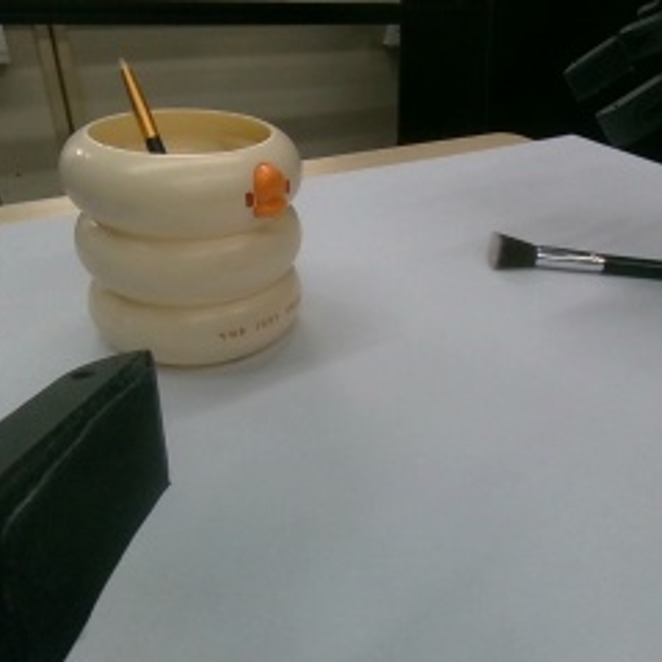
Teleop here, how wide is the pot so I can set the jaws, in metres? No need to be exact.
Roughly 0.10 m.
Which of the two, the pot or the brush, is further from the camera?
The farther one is the brush.
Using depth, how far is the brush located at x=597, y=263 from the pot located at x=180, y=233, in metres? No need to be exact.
I get 0.27 m.
